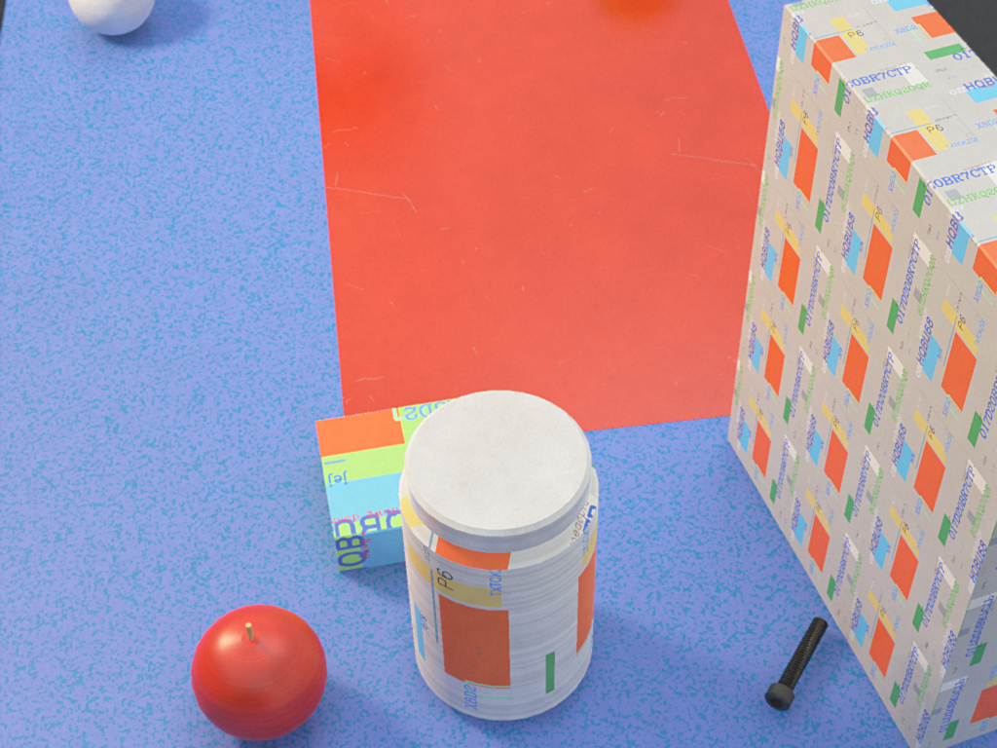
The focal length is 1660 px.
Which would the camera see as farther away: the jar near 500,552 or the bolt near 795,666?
the bolt
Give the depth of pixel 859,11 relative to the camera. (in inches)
approximately 26.0 inches
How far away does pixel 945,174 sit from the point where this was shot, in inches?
approximately 23.4 inches
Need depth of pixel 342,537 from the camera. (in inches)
approximately 31.3 inches
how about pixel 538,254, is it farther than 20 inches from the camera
yes
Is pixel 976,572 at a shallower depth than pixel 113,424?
yes
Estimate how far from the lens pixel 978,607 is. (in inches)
approximately 25.9 inches
